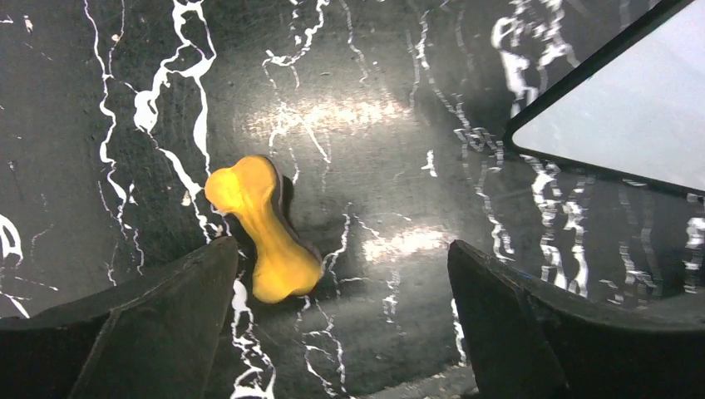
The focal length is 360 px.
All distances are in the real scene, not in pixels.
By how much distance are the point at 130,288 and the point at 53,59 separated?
0.15 metres

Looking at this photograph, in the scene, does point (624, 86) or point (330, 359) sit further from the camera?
point (330, 359)

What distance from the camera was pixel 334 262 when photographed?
20.9 centimetres

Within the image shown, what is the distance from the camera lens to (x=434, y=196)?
8.71 inches

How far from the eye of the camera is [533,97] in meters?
0.23

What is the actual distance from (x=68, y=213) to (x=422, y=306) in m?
0.20

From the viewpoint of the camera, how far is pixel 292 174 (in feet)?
0.66

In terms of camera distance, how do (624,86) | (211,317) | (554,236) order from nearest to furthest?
(211,317) → (624,86) → (554,236)

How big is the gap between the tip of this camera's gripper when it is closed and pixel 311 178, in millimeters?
66

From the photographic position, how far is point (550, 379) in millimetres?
75

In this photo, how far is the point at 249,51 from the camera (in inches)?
7.61

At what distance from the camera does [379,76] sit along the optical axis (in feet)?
0.69

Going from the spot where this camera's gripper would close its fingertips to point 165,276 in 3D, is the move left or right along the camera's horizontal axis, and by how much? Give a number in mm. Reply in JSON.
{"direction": "left", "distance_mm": 48}

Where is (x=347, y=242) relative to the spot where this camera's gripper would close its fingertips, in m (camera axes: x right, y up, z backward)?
(0.003, -0.005, -0.061)

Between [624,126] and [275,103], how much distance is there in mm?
184

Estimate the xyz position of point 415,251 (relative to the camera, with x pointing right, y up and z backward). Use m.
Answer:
(0.042, -0.030, -0.220)

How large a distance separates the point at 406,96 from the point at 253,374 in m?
0.18

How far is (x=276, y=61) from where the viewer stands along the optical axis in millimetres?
197

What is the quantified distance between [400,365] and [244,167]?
0.497ft

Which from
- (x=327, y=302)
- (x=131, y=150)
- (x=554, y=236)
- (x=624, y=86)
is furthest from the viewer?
(x=554, y=236)

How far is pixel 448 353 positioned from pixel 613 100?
16.8 cm

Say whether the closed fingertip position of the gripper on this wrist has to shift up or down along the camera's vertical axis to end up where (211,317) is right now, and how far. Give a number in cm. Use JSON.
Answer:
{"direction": "down", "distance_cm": 2.2}

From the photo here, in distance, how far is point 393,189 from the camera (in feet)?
0.71

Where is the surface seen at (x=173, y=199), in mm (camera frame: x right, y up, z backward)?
(-91, 2, -188)

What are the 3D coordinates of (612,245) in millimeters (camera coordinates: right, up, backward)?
(190, -30, -253)

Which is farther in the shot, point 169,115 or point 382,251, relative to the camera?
point 382,251

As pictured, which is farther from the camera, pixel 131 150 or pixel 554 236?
pixel 554 236
